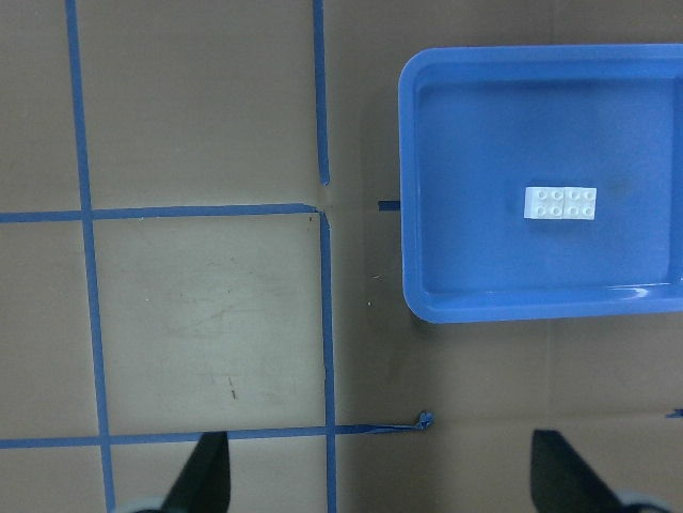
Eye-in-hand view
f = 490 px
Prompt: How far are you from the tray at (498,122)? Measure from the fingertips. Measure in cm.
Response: 42.3cm.

